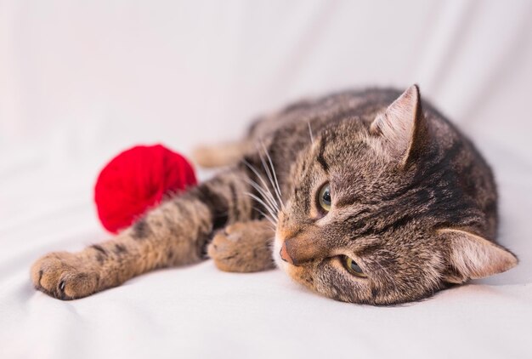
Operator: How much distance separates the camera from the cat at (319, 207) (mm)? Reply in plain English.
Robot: 512 millimeters, roughly.
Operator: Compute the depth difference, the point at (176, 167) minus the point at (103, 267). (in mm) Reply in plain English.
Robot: By about 80 millimeters.
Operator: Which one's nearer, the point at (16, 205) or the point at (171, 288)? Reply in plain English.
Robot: The point at (171, 288) is in front.
